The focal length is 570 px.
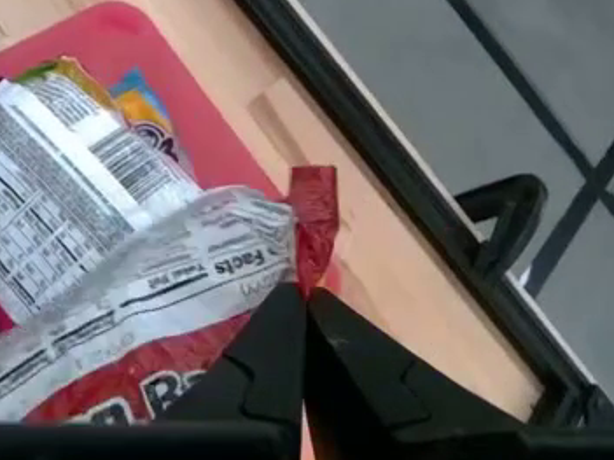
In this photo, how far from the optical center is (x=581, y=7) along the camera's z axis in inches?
87.94

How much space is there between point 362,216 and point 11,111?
240mm

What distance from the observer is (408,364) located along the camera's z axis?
7.4cm

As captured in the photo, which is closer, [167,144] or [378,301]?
[167,144]

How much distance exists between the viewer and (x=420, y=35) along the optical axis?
180.5 cm

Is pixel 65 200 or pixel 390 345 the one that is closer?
pixel 390 345

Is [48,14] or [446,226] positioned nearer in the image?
[48,14]

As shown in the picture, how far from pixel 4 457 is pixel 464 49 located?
2.018 m

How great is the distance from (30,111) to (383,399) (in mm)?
201

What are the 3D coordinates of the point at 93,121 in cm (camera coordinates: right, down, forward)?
(-8.7, -4.4, 22.2)

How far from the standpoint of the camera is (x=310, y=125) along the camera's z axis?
38.9cm

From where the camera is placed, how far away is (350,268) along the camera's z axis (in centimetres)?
37.8

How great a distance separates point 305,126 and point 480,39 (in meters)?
1.751

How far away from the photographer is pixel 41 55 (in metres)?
0.244

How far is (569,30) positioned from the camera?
2160 millimetres

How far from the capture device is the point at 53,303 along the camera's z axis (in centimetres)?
19.9

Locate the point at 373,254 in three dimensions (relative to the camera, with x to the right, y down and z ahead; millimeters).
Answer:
(44, 16, 389)

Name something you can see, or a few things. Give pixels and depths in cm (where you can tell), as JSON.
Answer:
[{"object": "noodle packet", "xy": [93, 273]}, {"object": "red bin", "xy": [69, 30], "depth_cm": 25.1}]
